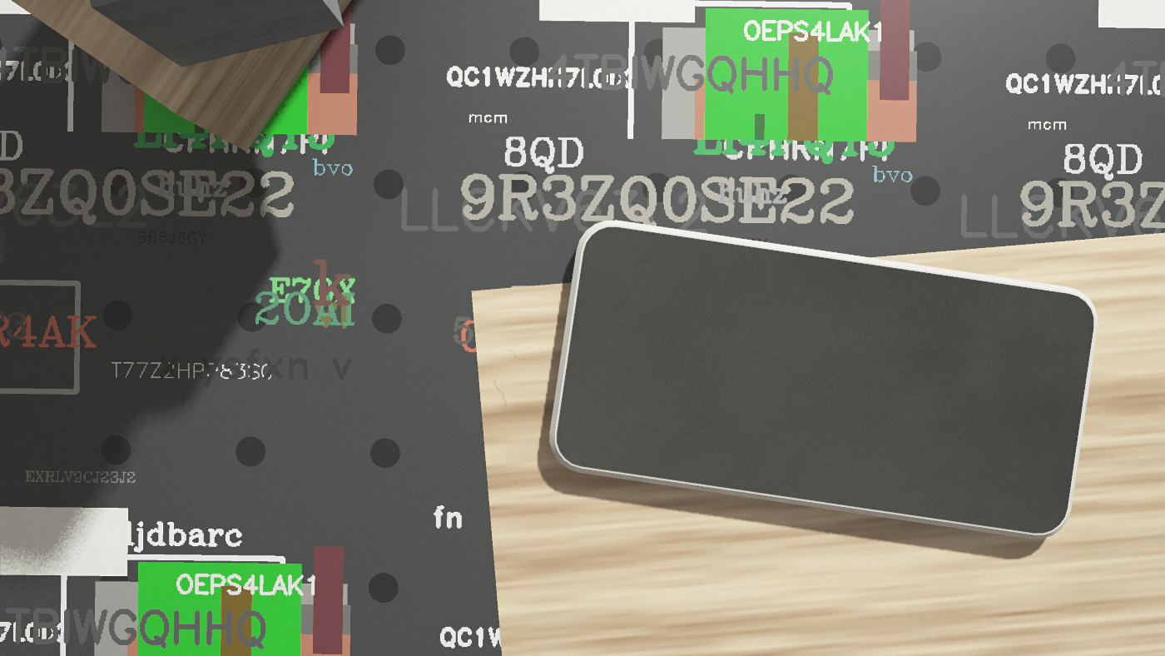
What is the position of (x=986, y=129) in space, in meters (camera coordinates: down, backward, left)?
(-0.057, -0.266, -0.116)

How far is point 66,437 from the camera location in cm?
26.5

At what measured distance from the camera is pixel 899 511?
25.7 cm

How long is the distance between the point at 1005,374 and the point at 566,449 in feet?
0.406

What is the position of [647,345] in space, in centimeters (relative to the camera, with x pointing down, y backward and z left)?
(0.5, -25.7, -1.8)

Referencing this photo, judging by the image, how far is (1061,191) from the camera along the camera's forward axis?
0.266 m

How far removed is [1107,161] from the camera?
0.266m

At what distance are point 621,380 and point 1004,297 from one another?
0.109 m

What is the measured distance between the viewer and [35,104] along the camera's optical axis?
26.5cm

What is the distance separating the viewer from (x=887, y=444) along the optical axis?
25.7 centimetres

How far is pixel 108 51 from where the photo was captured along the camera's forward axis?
8.61 inches

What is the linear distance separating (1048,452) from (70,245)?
282mm

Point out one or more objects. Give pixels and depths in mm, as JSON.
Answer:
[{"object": "phone", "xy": [823, 380], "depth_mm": 257}]

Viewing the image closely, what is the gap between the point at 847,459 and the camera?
0.257m

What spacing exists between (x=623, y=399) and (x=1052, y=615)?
0.454 feet
